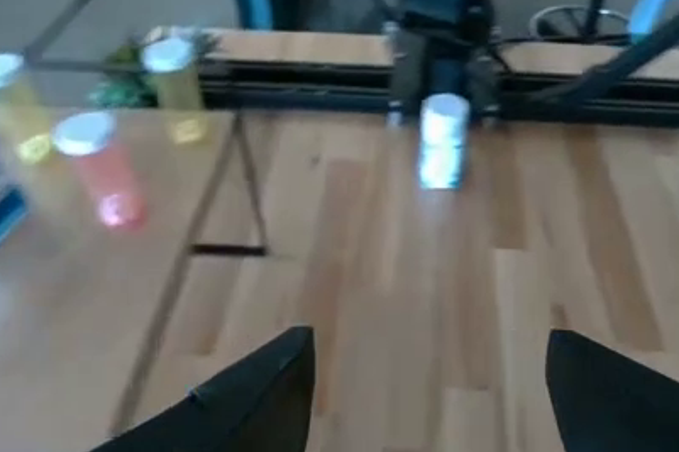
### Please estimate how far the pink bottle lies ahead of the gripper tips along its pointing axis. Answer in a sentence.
The approach depth from the fingertips to the pink bottle is about 18.3 cm.

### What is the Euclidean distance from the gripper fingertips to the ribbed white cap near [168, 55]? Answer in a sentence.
The ribbed white cap near [168, 55] sits 29.5 cm from the gripper's fingertips.

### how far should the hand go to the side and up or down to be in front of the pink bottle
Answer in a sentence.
Relative to where the gripper currently aims, the pink bottle lies 16.5 cm left and 2.3 cm up.

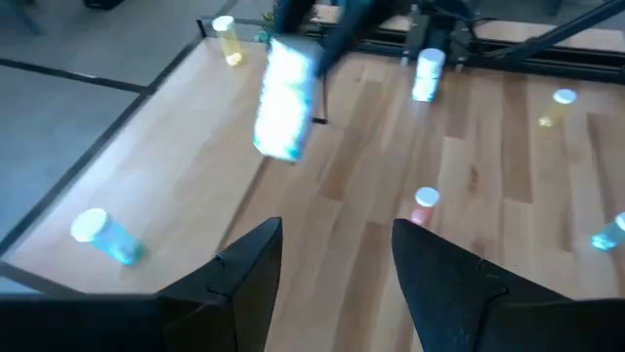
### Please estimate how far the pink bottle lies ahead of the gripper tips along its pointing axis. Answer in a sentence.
The approach depth from the fingertips to the pink bottle is about 27.6 cm.

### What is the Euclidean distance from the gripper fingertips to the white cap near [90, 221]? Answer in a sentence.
The white cap near [90, 221] sits 23.1 cm from the gripper's fingertips.

